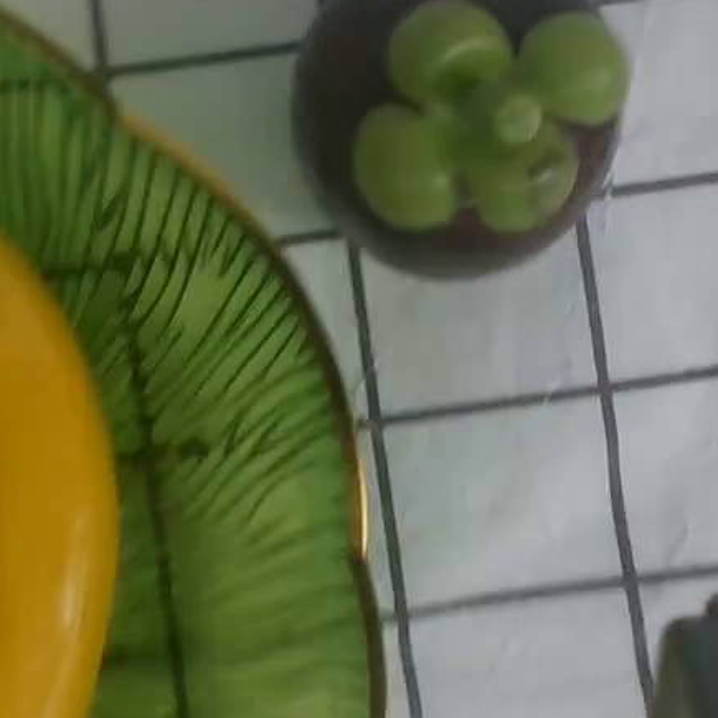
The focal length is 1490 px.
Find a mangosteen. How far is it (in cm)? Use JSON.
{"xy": [466, 70], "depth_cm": 25.4}
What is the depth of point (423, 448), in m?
0.313
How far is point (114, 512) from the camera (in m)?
0.264
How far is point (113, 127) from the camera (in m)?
0.283
